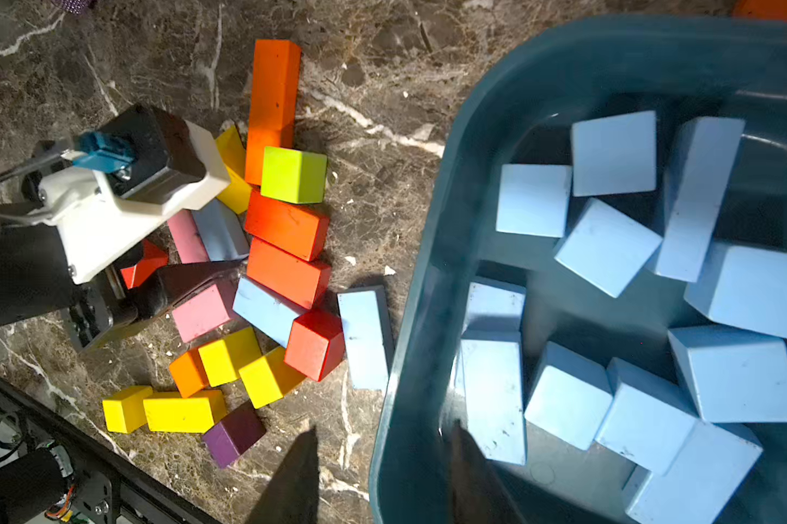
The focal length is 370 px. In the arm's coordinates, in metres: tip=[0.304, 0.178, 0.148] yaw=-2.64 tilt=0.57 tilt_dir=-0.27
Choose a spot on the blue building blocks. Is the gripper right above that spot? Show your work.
Blue building blocks: at (611, 153)
Going straight down, the gripper lands at: (468, 323)
Error right in the picture ≈ 0.060 m
Error up in the picture ≈ 0.081 m
Picture right, in the arm's axes = (cos(yaw), sin(yaw)) = (cos(-2.64), sin(-2.64)) = (-0.877, -0.481)
Picture up, in the arm's axes = (-sin(yaw), cos(yaw)) = (0.481, -0.877)
Move = error right × picture right + error up × picture up = 0.060 × (-0.877, -0.481) + 0.081 × (0.481, -0.877) = (-0.014, -0.100) m
New position = tip + move = (0.304, 0.178) + (-0.014, -0.100) = (0.290, 0.078) m
Length of the move = √((-0.014)² + (-0.100)²) = 0.101 m
Lined up (within 0.02 m)? 0.101 ≥ 0.02, so no
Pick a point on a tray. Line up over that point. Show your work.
Tray: at (425, 244)
Going straight down, the gripper lands at: (468, 323)
Error right in the picture ≈ -0.011 m
Error up in the picture ≈ 0.045 m
Picture right, in the arm's axes = (cos(yaw), sin(yaw)) = (cos(-2.64), sin(-2.64)) = (-0.877, -0.481)
Picture up, in the arm's axes = (-sin(yaw), cos(yaw)) = (0.481, -0.877)
Move = error right × picture right + error up × picture up = -0.011 × (-0.877, -0.481) + 0.045 × (0.481, -0.877) = (0.031, -0.034) m
New position = tip + move = (0.304, 0.178) + (0.031, -0.034) = (0.335, 0.144) m
Length of the move = √(0.031² + (-0.034)²) = 0.046 m
Already lined up (within 0.02 m)? 0.046 ≥ 0.02, so no
